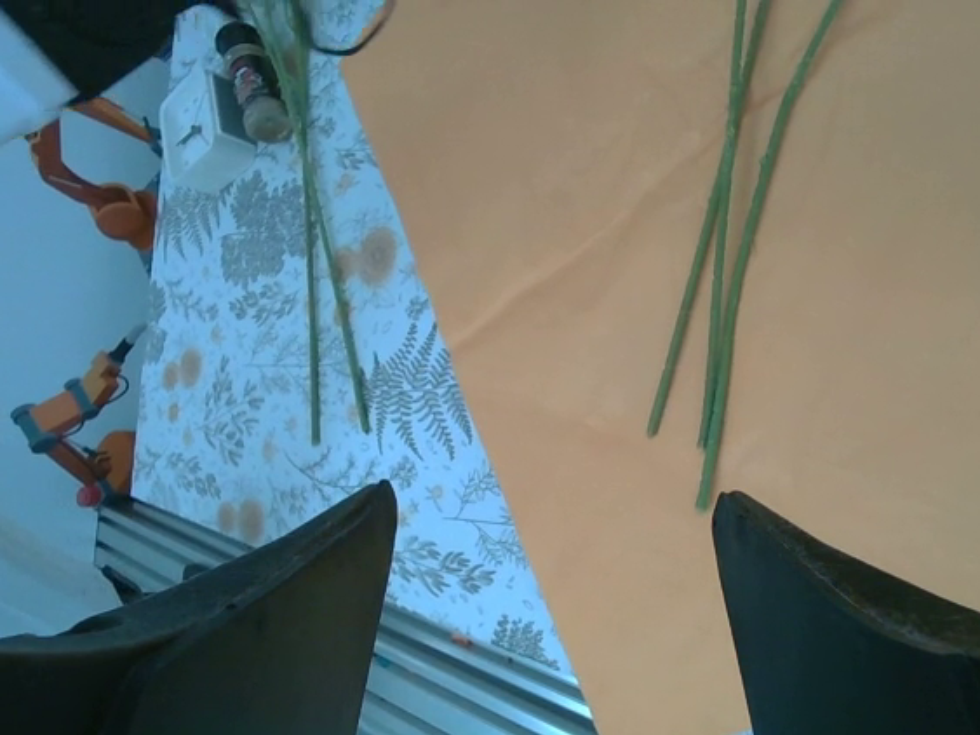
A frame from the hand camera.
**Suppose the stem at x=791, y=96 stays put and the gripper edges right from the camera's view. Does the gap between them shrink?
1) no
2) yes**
2) yes

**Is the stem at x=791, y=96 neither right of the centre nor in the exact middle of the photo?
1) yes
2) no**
2) no

